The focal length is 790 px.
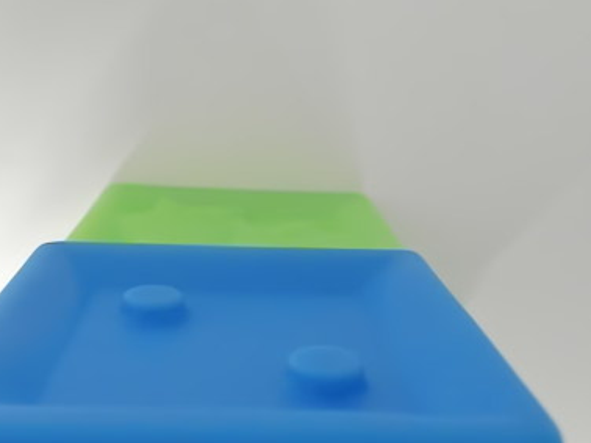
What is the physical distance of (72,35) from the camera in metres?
0.151

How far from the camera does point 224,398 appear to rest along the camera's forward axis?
0.224 ft

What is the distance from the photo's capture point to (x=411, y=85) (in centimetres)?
15.7

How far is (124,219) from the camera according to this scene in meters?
0.131

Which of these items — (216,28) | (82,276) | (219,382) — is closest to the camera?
(219,382)

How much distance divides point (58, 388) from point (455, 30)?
114 millimetres

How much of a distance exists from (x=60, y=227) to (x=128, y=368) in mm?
94

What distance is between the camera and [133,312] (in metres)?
0.084

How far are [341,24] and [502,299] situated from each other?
66mm

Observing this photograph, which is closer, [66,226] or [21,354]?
[21,354]

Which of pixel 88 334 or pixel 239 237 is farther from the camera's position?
pixel 239 237

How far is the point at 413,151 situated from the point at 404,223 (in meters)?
0.015

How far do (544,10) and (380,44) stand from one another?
0.101ft

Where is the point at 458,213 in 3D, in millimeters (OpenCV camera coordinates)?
(33, -1, 164)

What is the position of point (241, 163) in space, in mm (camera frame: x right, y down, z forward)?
(-11, -12, 159)

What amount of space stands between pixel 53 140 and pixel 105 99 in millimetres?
13

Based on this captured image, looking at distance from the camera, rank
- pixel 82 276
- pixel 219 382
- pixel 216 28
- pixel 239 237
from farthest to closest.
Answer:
1. pixel 216 28
2. pixel 239 237
3. pixel 82 276
4. pixel 219 382

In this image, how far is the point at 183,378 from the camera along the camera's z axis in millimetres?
71

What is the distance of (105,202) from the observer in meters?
0.145

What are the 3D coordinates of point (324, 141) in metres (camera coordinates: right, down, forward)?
(0.006, -0.016, 0.159)

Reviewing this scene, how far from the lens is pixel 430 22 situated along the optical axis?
15.5cm

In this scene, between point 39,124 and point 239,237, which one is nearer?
point 239,237

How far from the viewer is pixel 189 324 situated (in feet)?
0.275
